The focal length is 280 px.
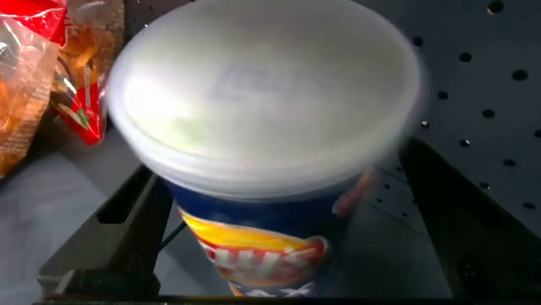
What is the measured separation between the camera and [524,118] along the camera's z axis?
0.150 m

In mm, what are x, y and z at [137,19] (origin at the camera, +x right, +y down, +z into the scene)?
(-154, -156, 322)

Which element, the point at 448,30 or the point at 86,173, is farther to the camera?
the point at 86,173

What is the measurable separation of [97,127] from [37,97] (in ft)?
0.204

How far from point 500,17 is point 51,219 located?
36.7cm

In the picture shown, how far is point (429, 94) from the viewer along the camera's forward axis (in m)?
0.174

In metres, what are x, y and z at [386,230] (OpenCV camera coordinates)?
(0.106, 0.070, 0.254)

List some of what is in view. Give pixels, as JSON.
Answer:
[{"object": "blue chip can", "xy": [253, 85]}]

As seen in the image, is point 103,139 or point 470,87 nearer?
point 470,87

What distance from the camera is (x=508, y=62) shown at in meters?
0.140

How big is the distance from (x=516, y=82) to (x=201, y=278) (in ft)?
0.804

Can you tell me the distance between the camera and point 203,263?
0.776ft

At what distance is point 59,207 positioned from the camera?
0.274m

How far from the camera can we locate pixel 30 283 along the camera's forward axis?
0.230m

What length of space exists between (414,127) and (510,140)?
0.051m

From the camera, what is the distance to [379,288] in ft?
0.739

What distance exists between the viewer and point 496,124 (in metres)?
0.160
